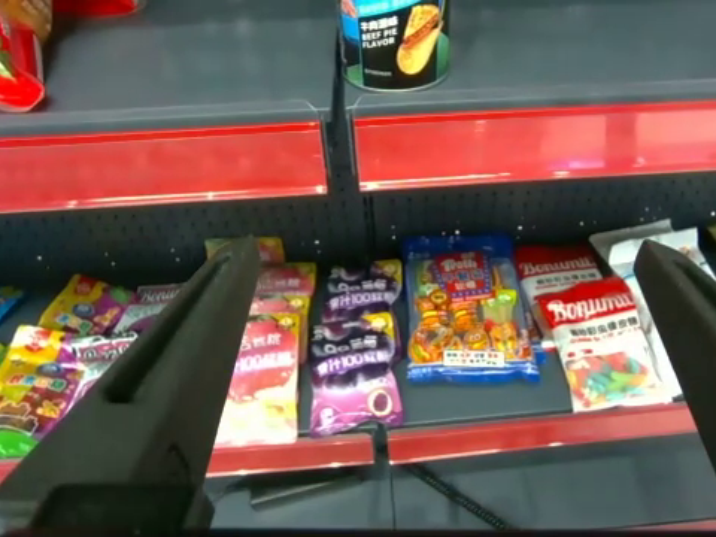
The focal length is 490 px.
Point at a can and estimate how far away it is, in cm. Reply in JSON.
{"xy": [396, 30], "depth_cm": 25.4}
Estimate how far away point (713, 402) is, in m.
0.10
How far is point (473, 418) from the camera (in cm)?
57.4
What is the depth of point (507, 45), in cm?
31.7
